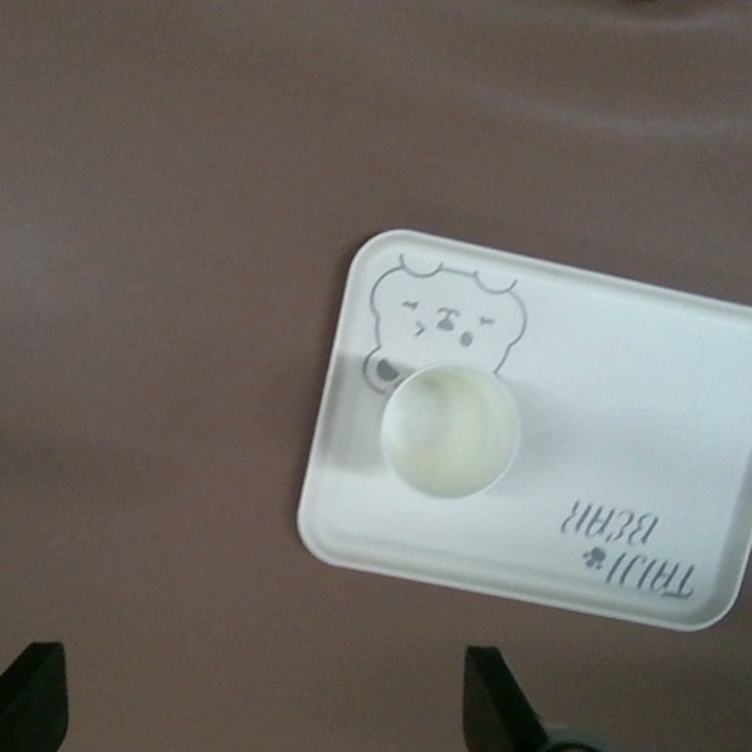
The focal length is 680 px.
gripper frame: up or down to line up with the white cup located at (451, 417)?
up

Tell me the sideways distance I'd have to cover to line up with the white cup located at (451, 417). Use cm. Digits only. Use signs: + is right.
10.4

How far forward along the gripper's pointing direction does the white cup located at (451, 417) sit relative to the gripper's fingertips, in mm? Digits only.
287

